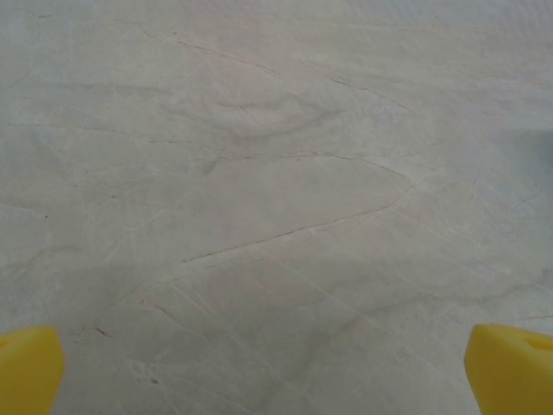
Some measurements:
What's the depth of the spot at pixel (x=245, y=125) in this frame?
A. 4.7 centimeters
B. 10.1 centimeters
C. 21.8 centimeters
C. 21.8 centimeters
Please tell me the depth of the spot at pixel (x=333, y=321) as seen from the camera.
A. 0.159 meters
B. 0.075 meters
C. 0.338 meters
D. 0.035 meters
A. 0.159 meters
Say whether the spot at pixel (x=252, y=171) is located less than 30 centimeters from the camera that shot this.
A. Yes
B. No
A. Yes
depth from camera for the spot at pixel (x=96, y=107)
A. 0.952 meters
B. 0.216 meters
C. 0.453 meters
B. 0.216 meters
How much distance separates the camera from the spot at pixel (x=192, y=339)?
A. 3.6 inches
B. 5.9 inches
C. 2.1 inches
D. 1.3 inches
B. 5.9 inches
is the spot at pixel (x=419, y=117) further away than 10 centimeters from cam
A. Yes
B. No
A. Yes
